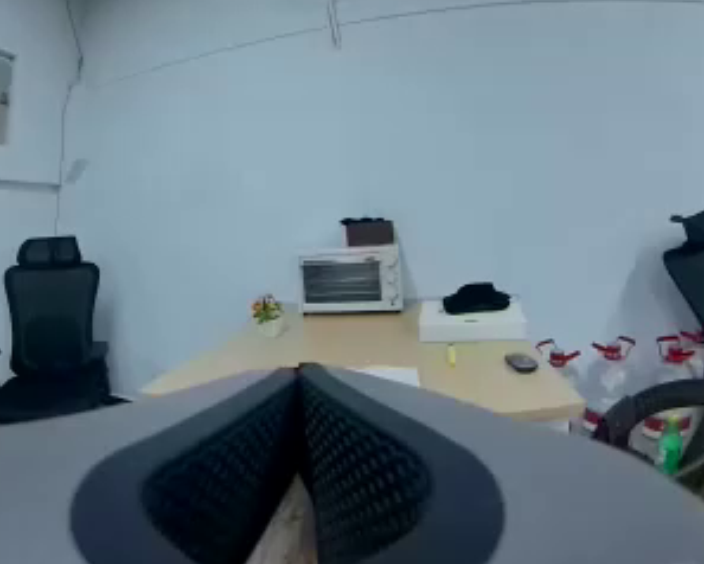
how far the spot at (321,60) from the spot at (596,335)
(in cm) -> 187.8 centimetres
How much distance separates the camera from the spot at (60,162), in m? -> 1.705 metres
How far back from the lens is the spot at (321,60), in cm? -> 152.2 centimetres
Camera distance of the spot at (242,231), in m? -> 1.743 metres
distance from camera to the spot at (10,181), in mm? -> 1415 millimetres
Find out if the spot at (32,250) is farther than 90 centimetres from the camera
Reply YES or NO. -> YES
